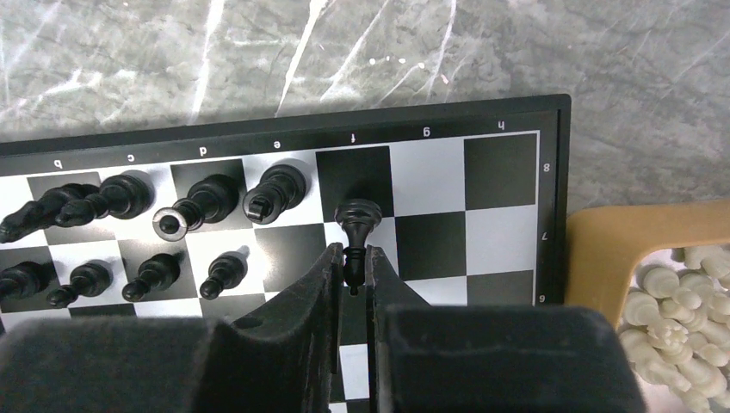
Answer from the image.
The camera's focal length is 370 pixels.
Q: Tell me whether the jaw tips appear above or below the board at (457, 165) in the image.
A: below
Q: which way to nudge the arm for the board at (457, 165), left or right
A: right
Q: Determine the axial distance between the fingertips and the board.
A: about 35 mm
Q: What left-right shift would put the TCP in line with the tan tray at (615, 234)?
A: right: 106 mm
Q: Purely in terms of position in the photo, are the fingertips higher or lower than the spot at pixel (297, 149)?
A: lower
